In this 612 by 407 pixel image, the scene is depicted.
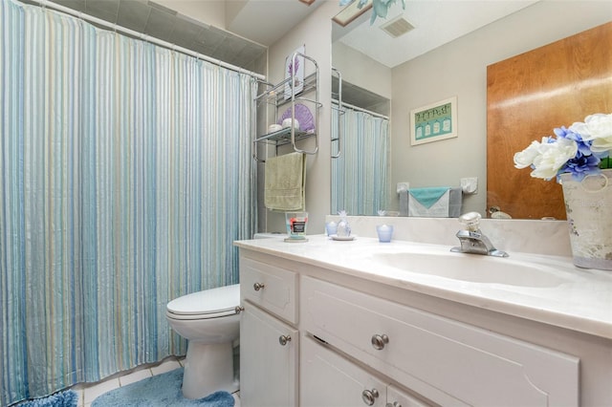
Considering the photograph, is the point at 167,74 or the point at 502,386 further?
the point at 167,74

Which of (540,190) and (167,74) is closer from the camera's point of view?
(540,190)

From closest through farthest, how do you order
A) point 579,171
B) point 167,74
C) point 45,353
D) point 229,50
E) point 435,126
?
point 579,171 → point 435,126 → point 45,353 → point 167,74 → point 229,50

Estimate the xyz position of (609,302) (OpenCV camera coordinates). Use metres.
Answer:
(0.45, 0.15, 0.41)

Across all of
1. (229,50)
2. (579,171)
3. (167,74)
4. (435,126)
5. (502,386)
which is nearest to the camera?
(502,386)

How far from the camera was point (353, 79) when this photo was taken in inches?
55.7

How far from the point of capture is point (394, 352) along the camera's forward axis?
567 millimetres

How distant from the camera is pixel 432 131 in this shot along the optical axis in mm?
1079

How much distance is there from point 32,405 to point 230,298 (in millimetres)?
920

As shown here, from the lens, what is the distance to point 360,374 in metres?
0.64

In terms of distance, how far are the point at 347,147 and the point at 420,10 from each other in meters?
0.65

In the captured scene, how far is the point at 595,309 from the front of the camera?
0.39 meters

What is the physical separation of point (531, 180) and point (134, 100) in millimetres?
1844

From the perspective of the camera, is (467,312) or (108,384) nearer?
(467,312)

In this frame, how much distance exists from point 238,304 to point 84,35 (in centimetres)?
155

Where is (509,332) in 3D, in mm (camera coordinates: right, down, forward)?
(314, 199, 427)

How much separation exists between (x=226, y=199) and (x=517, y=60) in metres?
1.61

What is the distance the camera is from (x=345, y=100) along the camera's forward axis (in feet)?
4.81

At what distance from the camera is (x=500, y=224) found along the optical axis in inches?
34.8

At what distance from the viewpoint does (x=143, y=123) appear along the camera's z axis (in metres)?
1.56

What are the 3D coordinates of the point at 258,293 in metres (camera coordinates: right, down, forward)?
(-0.17, 0.33, 1.02)

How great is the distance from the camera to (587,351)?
37cm

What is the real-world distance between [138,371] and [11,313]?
65 centimetres
